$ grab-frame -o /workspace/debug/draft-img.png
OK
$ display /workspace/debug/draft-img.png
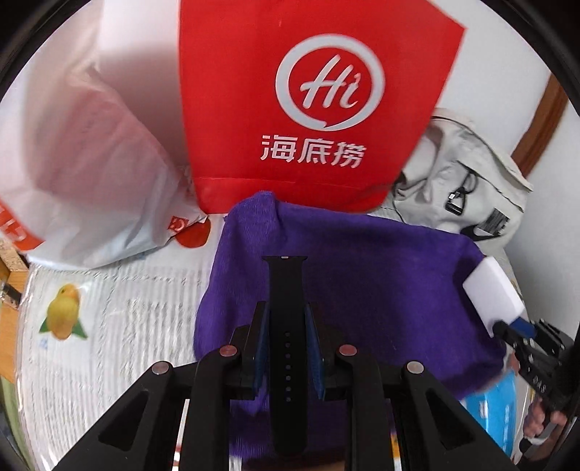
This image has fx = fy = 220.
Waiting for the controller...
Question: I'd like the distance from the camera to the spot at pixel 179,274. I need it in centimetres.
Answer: 19.6 centimeters

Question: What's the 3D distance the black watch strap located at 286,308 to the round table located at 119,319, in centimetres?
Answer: 16.4 centimeters

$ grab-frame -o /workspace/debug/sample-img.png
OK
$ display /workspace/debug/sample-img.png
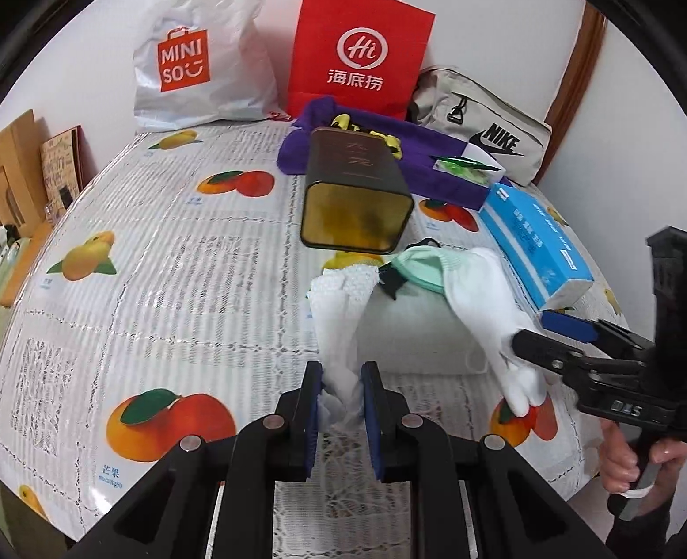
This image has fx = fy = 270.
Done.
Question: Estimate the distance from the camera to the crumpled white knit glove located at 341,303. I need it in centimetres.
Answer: 13.9 centimeters

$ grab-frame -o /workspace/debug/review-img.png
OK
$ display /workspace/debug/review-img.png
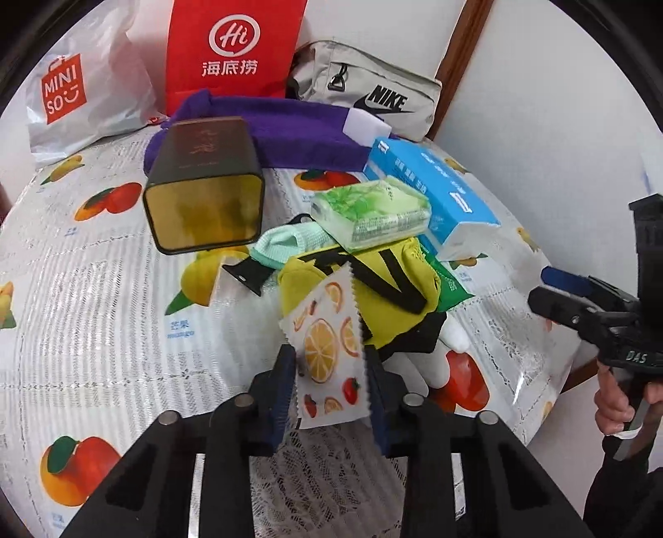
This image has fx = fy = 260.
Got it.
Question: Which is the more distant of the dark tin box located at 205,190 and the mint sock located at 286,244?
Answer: the mint sock

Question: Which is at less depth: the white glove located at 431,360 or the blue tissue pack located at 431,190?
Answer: the white glove

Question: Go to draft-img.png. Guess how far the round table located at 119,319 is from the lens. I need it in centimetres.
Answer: 15.8 centimeters

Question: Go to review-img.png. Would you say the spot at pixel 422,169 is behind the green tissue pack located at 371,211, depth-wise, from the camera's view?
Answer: yes

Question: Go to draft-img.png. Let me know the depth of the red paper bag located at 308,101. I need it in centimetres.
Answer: 14.1 centimeters

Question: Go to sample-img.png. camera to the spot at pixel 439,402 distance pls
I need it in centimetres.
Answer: 15.3 centimeters

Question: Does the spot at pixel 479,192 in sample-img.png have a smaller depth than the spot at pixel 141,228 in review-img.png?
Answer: no

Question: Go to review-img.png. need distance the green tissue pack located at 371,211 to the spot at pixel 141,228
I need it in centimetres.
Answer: 18.2 centimeters

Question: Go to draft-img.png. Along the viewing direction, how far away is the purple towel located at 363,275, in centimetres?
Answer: 22.6 centimeters

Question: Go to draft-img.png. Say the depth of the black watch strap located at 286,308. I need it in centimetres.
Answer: 11.7 centimeters

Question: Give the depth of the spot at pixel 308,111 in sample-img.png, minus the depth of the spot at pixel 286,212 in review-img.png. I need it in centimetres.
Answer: 14.5 centimeters

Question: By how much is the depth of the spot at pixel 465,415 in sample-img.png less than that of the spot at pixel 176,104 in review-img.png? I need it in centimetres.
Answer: 14.8 centimeters

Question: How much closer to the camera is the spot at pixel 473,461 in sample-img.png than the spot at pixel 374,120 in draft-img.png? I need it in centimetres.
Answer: 9.9 centimeters

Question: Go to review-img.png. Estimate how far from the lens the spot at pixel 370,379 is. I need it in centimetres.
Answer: 9.1 centimeters

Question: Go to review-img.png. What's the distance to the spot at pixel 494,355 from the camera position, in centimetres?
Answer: 18.1 centimeters

